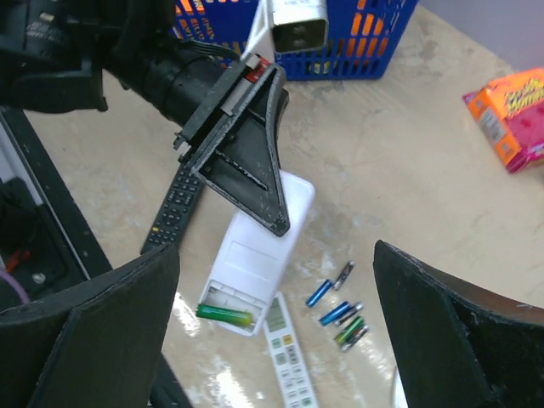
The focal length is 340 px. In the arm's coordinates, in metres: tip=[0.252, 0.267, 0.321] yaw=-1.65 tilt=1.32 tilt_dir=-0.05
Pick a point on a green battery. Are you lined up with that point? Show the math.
Green battery: pixel (236, 318)
Going straight down, the gripper lands at: (296, 324)
Offset right in the image ≈ -0.041 m
Offset up in the image ≈ -0.014 m
Image right, in the arm's axes = (cos(yaw), sin(yaw)) = (cos(-1.65), sin(-1.65)) = (-0.079, -0.997)
Image up, in the arm's axes = (-sin(yaw), cos(yaw)) = (0.997, -0.079)
Move = offset right × image right + offset up × image up = -0.041 × (-0.079, -0.997) + (-0.014) × (0.997, -0.079) = (-0.011, 0.042) m
Goal = tip + move = (0.252, 0.267) + (-0.011, 0.042) = (0.241, 0.309) m
Length of the move = √((-0.011)² + 0.042²) = 0.043 m
Lined up (within 0.02 m)? 0.043 ≥ 0.02, so no
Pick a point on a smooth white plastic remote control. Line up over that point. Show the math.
Smooth white plastic remote control: pixel (291, 371)
Going straight down, the gripper lands at: (296, 324)
Offset right in the image ≈ -0.006 m
Offset up in the image ≈ -0.054 m
Image right, in the arm's axes = (cos(yaw), sin(yaw)) = (cos(-1.65), sin(-1.65)) = (-0.079, -0.997)
Image up, in the arm's axes = (-sin(yaw), cos(yaw)) = (0.997, -0.079)
Move = offset right × image right + offset up × image up = -0.006 × (-0.079, -0.997) + (-0.054) × (0.997, -0.079) = (-0.053, 0.010) m
Goal = tip + move = (0.252, 0.267) + (-0.053, 0.010) = (0.199, 0.277) m
Length of the move = √((-0.053)² + 0.010²) = 0.054 m
Lined up already (within 0.02 m)? 0.054 ≥ 0.02, so no
